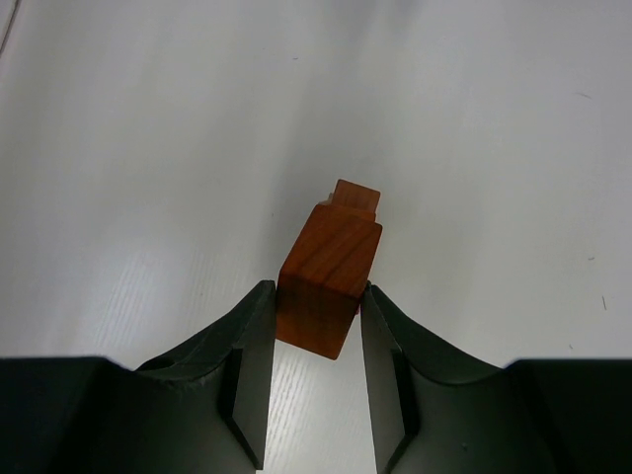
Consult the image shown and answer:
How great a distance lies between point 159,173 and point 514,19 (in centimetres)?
35.5

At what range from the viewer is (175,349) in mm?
88

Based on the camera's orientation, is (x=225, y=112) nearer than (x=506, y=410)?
No

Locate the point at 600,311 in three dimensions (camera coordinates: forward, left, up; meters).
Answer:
(0.342, -0.248, -0.062)

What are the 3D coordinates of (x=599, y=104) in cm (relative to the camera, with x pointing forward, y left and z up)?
(35.5, -25.6, 12.7)

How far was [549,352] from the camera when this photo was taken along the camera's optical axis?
1.112ft

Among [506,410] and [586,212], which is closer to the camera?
[506,410]

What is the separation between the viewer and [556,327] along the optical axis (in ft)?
1.117

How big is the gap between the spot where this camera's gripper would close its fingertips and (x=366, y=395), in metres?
0.217

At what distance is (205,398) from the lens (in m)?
0.060

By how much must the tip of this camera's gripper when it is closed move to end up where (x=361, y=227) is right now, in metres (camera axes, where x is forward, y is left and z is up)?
(0.002, -0.018, 0.027)

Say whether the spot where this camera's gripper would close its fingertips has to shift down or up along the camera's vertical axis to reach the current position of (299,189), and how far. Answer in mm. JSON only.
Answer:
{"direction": "up", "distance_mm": 68}

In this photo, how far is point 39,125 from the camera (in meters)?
0.336

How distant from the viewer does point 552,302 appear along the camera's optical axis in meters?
0.342

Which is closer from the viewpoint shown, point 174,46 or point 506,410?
point 506,410

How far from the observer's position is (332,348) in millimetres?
149

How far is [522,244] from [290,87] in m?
0.250

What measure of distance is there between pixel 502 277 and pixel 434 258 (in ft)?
0.208

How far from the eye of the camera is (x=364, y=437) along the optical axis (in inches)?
12.97

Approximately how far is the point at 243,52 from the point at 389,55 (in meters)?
0.132

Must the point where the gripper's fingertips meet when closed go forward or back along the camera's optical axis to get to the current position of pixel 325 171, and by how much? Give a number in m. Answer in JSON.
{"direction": "forward", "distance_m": 0.194}

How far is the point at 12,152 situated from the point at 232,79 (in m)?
0.201

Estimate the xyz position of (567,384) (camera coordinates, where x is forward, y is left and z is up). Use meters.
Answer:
(0.033, -0.021, -0.012)

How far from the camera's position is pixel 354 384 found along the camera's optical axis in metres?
0.332

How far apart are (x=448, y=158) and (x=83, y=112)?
1.071ft
